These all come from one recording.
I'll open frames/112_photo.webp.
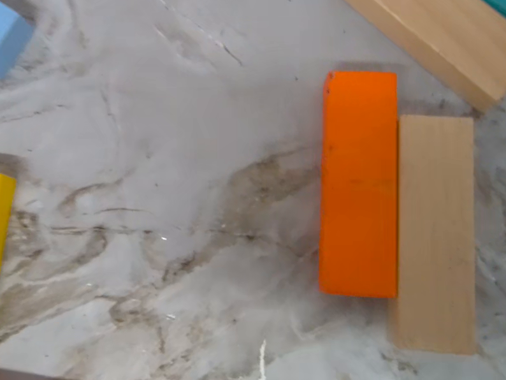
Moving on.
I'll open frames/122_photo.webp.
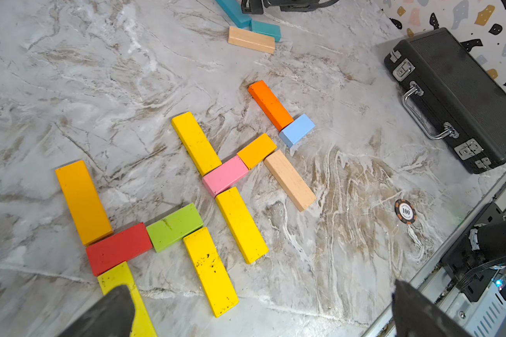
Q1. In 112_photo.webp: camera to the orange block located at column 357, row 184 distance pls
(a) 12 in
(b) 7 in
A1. b

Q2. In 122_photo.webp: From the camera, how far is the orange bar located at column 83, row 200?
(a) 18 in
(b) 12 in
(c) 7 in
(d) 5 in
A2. b

